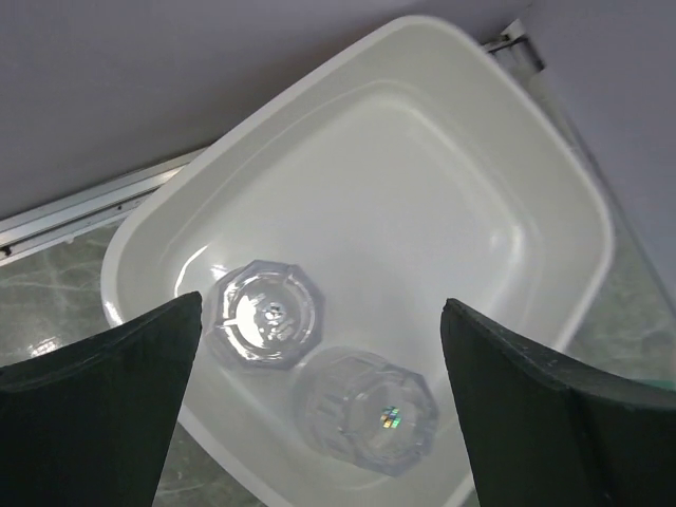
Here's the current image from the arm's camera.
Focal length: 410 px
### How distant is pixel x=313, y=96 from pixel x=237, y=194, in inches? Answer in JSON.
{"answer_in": 3.8}

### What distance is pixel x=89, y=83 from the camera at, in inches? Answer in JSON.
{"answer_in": 8.8}

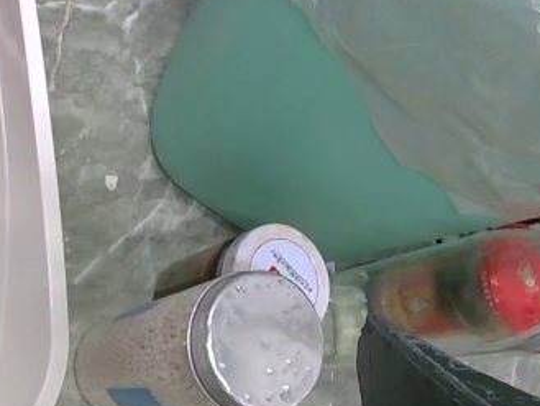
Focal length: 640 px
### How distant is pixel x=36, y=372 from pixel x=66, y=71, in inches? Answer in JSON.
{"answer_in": 8.0}

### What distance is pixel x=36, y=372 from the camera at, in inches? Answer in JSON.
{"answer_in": 10.6}

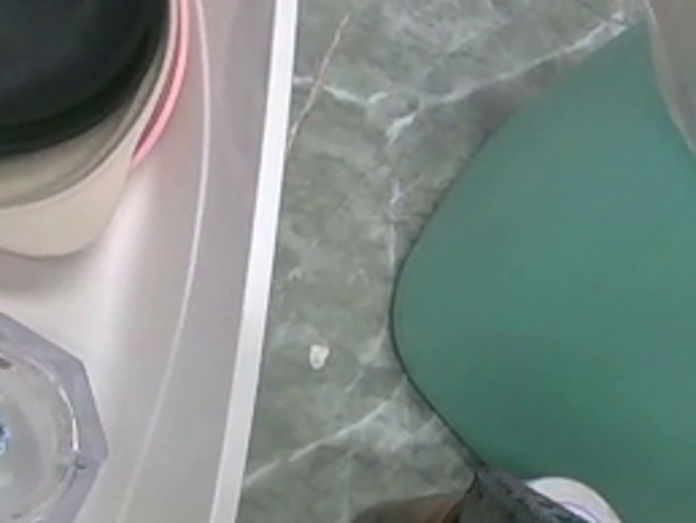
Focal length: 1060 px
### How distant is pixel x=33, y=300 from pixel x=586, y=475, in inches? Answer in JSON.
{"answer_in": 8.5}

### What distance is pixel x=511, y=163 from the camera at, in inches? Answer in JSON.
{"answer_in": 15.5}

